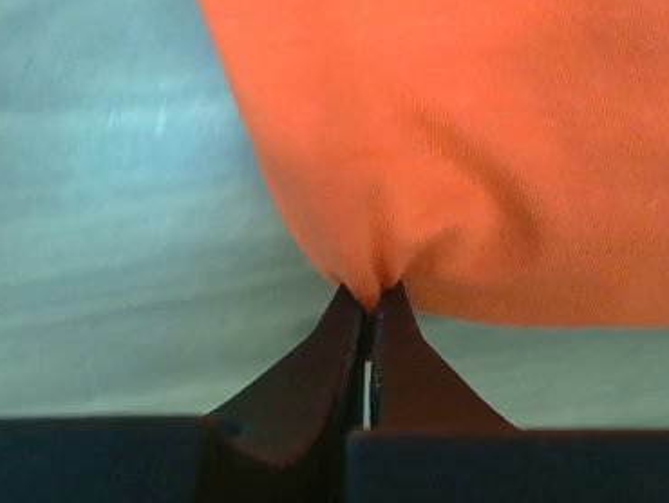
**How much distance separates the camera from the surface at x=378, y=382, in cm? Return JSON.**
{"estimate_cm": 9.2}

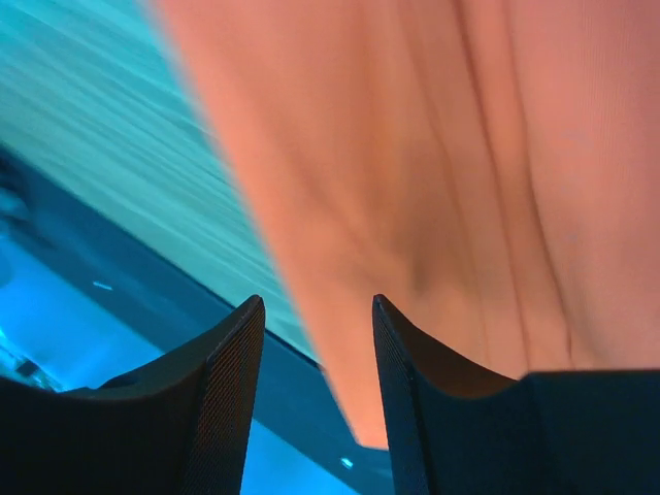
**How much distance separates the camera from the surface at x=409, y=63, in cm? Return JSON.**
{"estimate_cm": 13.1}

